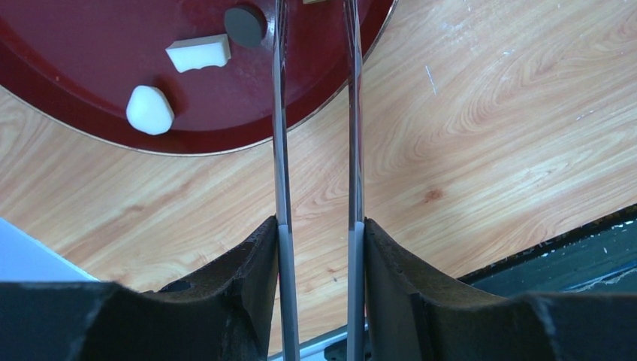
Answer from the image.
Q: Is the point at (323, 331) less than 60 cm from the camera?
[A] No [B] Yes
A: [B] Yes
Q: how about the point at (143, 159), is it farther than 10 cm from the camera
[A] Yes [B] No
A: [A] Yes
Q: Give me the depth of the point at (525, 204).
[A] 29.8 cm [B] 59.0 cm [C] 15.1 cm
A: [A] 29.8 cm
Q: Between the point at (323, 331) and the point at (375, 277), what's the distance?
[A] 8.2 cm [B] 16.5 cm [C] 33.2 cm
A: [C] 33.2 cm
Q: How much distance lies between the point at (144, 112) and the point at (525, 204), point to point?
[A] 63.1 cm [B] 32.7 cm
A: [B] 32.7 cm
Q: Determine the distance from the point at (230, 328) to the point at (568, 216).
[A] 35.1 cm [B] 70.4 cm
A: [A] 35.1 cm
